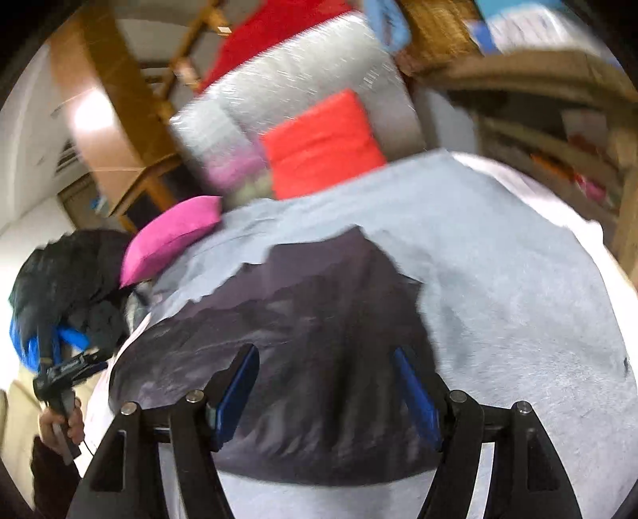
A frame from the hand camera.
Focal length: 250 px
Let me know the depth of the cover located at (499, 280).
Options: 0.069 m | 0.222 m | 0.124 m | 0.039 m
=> 0.222 m
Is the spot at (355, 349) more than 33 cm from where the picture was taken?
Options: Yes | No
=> No
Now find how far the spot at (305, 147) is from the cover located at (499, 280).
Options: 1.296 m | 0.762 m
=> 0.762 m
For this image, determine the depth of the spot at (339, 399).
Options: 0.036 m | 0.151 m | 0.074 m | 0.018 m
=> 0.151 m
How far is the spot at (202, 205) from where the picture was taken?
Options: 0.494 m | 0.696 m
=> 0.696 m
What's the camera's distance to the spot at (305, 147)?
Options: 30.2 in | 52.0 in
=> 30.2 in
